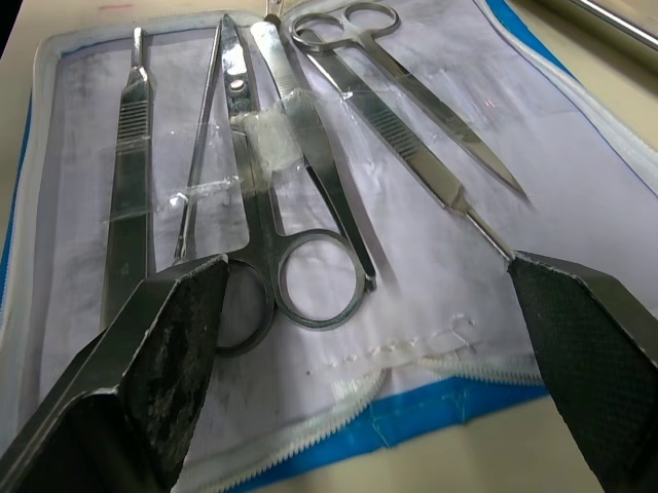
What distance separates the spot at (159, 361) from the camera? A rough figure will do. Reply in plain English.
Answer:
It's roughly 63 mm from the lens.
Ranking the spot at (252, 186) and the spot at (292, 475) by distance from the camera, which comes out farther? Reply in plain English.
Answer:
I think the spot at (252, 186).
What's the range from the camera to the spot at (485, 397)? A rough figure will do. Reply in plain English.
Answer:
It's 82 mm away.
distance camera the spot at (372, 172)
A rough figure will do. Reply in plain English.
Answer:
It's 112 mm away.
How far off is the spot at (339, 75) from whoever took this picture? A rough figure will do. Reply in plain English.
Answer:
Close to 135 mm.
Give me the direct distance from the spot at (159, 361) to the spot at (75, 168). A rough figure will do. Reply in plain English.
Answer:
Looks like 80 mm.
